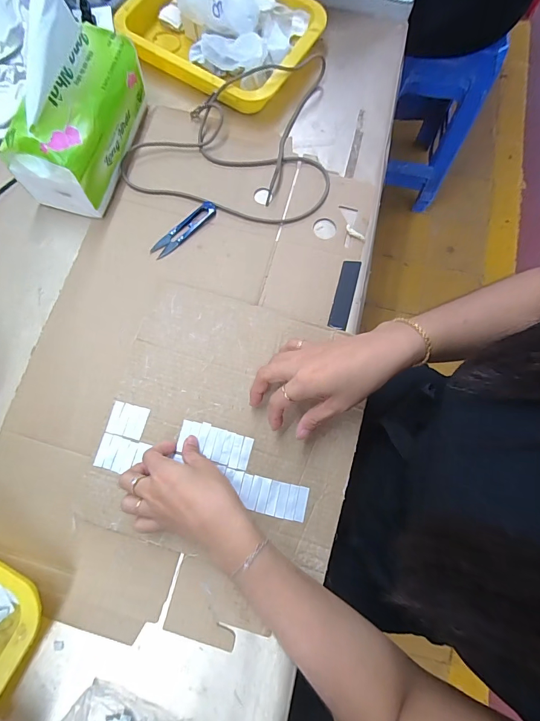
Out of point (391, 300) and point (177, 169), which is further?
point (391, 300)

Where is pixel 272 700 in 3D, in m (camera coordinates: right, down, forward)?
(0.001, 0.335, 0.345)

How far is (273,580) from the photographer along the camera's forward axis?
0.292 metres

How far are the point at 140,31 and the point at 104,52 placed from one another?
0.615 feet

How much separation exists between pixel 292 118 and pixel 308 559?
1.895ft

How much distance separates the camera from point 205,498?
310 mm

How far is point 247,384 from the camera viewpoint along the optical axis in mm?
421

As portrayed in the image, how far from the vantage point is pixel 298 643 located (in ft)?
0.931

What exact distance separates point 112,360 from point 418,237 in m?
1.232

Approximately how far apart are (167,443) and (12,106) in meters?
0.502

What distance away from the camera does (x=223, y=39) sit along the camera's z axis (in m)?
0.492

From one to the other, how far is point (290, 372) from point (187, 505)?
155 millimetres

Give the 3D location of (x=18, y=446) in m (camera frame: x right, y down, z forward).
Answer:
(-0.288, 0.099, 0.394)

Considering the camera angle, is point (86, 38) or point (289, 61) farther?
point (289, 61)

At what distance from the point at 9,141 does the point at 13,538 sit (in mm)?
427

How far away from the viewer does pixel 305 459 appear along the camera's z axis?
0.405 meters

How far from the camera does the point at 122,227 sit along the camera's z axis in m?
0.471

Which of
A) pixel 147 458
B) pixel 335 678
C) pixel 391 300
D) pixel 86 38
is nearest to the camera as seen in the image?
pixel 335 678

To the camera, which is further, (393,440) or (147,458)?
(393,440)

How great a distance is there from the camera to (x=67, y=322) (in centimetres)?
43.5

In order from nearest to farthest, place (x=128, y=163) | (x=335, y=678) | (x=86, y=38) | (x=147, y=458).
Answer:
(x=335, y=678)
(x=147, y=458)
(x=86, y=38)
(x=128, y=163)

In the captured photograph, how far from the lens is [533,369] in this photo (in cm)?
22.6

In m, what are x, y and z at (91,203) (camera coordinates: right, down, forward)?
(-0.221, -0.191, 0.440)
